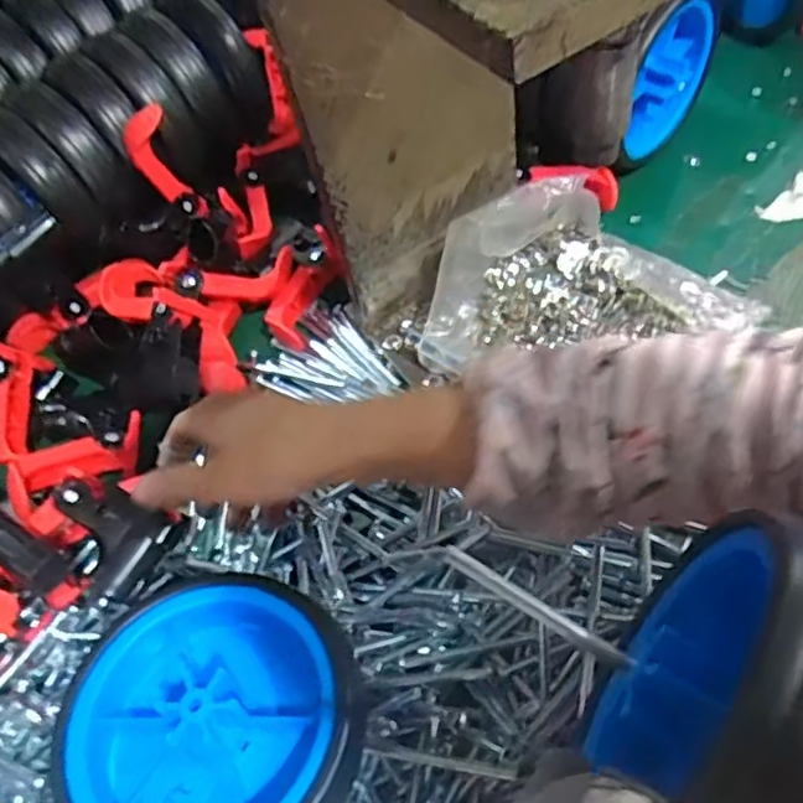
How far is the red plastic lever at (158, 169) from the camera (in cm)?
58.2
